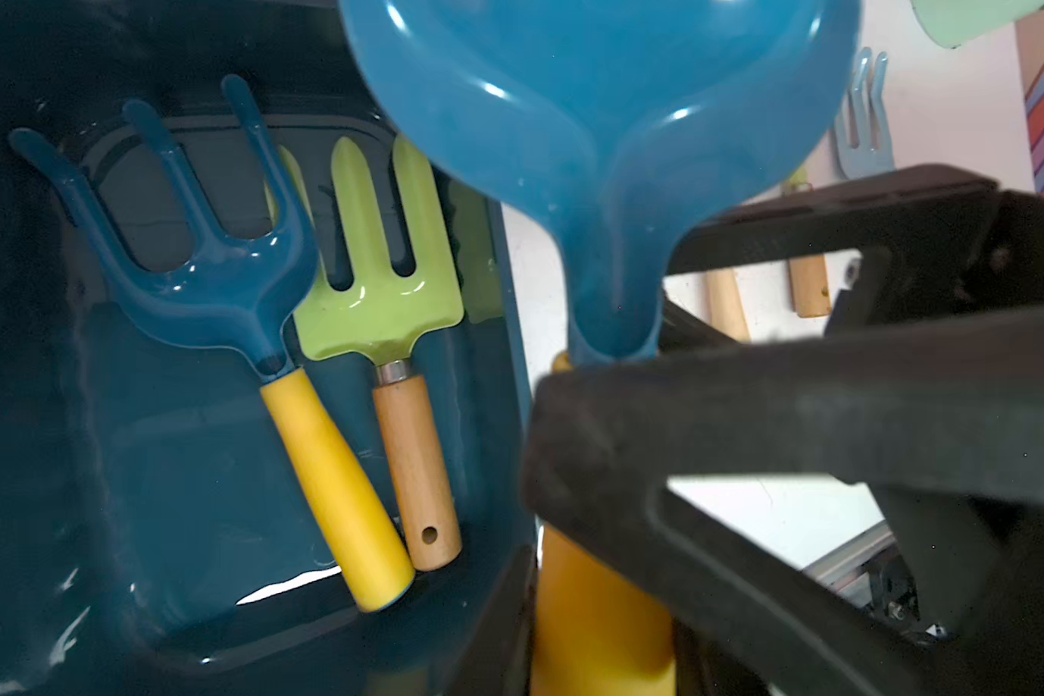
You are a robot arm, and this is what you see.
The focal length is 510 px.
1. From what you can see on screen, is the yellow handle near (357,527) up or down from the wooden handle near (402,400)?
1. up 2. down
2
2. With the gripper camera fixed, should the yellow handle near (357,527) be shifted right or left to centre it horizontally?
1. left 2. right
2
